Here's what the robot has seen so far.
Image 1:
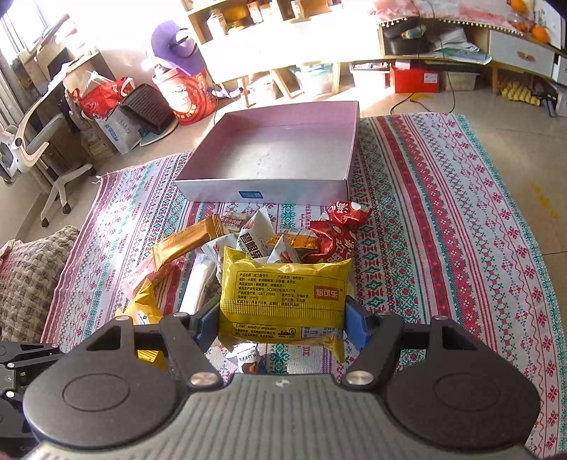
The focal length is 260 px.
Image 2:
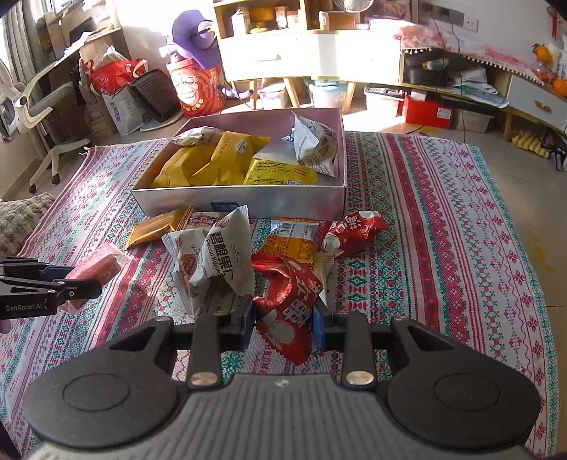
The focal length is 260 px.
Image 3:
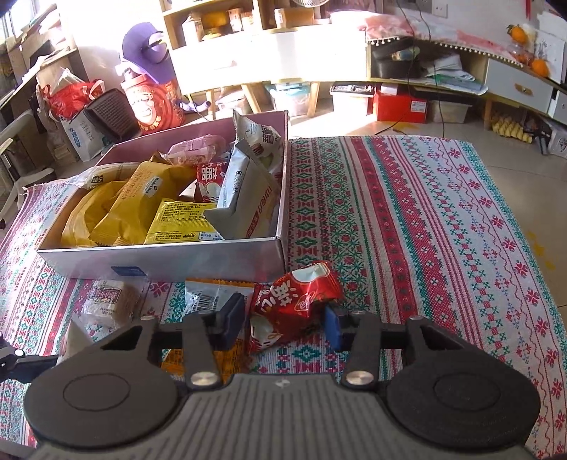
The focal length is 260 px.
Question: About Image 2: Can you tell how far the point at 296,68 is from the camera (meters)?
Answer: 0.967 m.

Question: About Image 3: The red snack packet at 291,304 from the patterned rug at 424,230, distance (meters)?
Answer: 0.144 m.

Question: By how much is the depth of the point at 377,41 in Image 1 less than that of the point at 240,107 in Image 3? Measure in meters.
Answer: 0.254 m.

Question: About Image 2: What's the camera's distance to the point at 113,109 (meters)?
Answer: 1.204 m.

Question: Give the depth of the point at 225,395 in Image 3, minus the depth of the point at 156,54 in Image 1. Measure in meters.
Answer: -0.841 m.

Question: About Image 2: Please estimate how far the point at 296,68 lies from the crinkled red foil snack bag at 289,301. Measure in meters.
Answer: 1.146 m.

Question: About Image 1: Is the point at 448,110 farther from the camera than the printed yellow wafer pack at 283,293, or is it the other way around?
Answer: The point at 448,110.

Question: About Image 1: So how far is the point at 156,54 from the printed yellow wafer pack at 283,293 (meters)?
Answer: 1.308 m.

